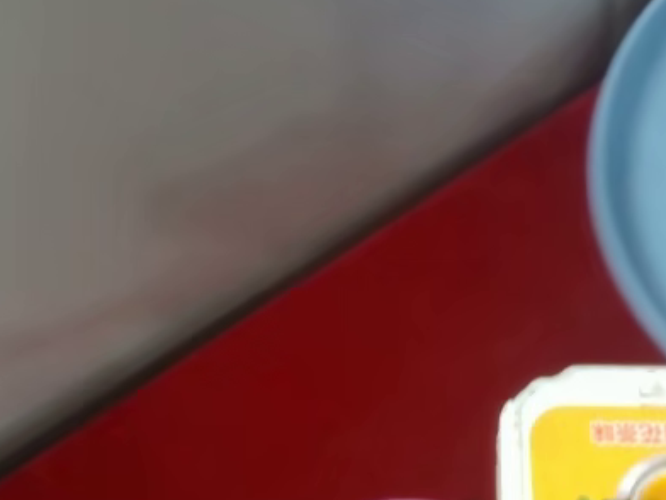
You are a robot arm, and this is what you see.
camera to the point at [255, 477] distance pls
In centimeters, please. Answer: 37.5
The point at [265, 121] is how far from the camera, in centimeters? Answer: 35.3
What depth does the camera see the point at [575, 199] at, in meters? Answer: 0.385
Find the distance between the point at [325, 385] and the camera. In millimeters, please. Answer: 382
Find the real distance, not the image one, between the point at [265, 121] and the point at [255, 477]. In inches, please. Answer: 5.1
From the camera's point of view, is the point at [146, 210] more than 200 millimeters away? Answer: Yes.
